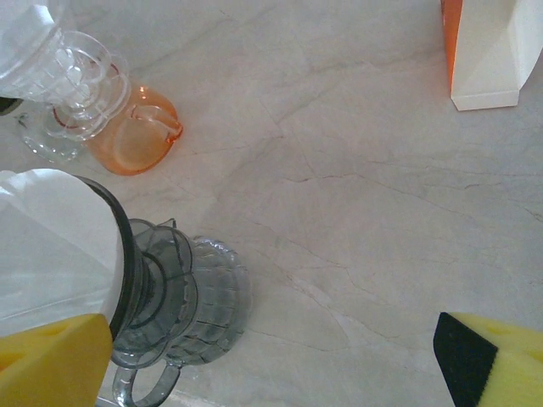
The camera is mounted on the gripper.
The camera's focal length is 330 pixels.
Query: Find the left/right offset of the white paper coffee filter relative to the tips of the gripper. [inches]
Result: 3.7 to the left
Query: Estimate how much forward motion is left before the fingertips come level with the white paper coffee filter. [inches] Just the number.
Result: 2.3
